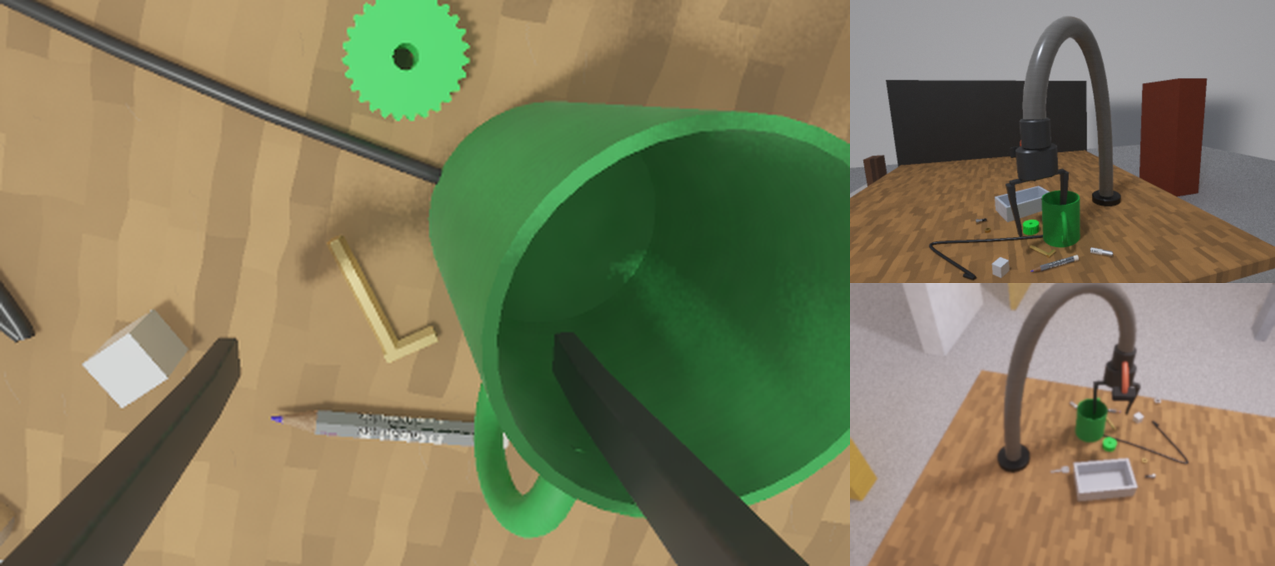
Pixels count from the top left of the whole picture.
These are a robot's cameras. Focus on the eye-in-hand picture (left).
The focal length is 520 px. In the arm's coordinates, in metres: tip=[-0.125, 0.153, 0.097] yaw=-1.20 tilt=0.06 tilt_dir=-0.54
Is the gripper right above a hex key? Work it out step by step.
Hex key: at (372, 306)
Going straight down, the gripper lands at: (388, 287)
Offset right in the picture ≈ -0.007 m
Offset up in the picture ≈ -0.004 m
Picture right, in the arm's axes = (cos(yaw), sin(yaw)) = (cos(-1.20), sin(-1.20)) = (0.362, -0.932)
Picture up, in the arm's axes = (-sin(yaw), cos(yaw)) = (0.932, 0.362)
Move = offset right × picture right + offset up × picture up = -0.007 × (0.362, -0.932) + (-0.004) × (0.932, 0.362) = (-0.006, 0.005) m
Target = tip + move = (-0.125, 0.153) + (-0.006, 0.005) = (-0.131, 0.158) m
Length of the move = √((-0.006)² + 0.005²) = 0.008 m
Lined up (within 0.02 m)? 0.008 < 0.02, so yes
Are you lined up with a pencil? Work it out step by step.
Pencil: at (382, 427)
Going straight down, the gripper lands at: (388, 287)
Offset right in the picture ≈ -0.004 m
Offset up in the picture ≈ -0.054 m
Picture right, in the arm's axes = (cos(yaw), sin(yaw)) = (cos(-1.20), sin(-1.20)) = (0.362, -0.932)
Picture up, in the arm's axes = (-sin(yaw), cos(yaw)) = (0.932, 0.362)
Move = offset right × picture right + offset up × picture up = -0.004 × (0.362, -0.932) + (-0.054) × (0.932, 0.362) = (-0.052, -0.016) m
Target = tip + move = (-0.125, 0.153) + (-0.052, -0.016) = (-0.177, 0.137) m
Length of the move = √((-0.052)² + (-0.016)²) = 0.054 m
Lined up (within 0.02 m)? 0.054 ≥ 0.02, so no
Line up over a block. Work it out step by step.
Block: at (136, 358)
Going straight down, the gripper lands at: (388, 287)
Offset right in the picture ≈ -0.089 m
Offset up in the picture ≈ -0.015 m
Picture right, in the arm's axes = (cos(yaw), sin(yaw)) = (cos(-1.20), sin(-1.20)) = (0.362, -0.932)
Picture up, in the arm's axes = (-sin(yaw), cos(yaw)) = (0.932, 0.362)
Move = offset right × picture right + offset up × picture up = -0.089 × (0.362, -0.932) + (-0.015) × (0.932, 0.362) = (-0.046, 0.078) m
Target = tip + move = (-0.125, 0.153) + (-0.046, 0.078) = (-0.171, 0.231) m
Length of the move = √((-0.046)² + 0.078²) = 0.091 m
Lined up before the move (within 0.02 m)? 0.091 ≥ 0.02, so no
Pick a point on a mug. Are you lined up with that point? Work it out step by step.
Mug: at (672, 292)
Going straight down, the gripper lands at: (388, 287)
Offset right in the picture ≈ 0.094 m
Offset up in the picture ≈ 0.006 m
Picture right, in the arm's axes = (cos(yaw), sin(yaw)) = (cos(-1.20), sin(-1.20)) = (0.362, -0.932)
Picture up, in the arm's axes = (-sin(yaw), cos(yaw)) = (0.932, 0.362)
Move = offset right × picture right + offset up × picture up = 0.094 × (0.362, -0.932) + 0.006 × (0.932, 0.362) = (0.040, -0.085) m
Target = tip + move = (-0.125, 0.153) + (0.040, -0.085) = (-0.085, 0.068) m
Length of the move = √(0.040² + (-0.085)²) = 0.094 m
Lined up (within 0.02 m)? 0.094 ≥ 0.02, so no
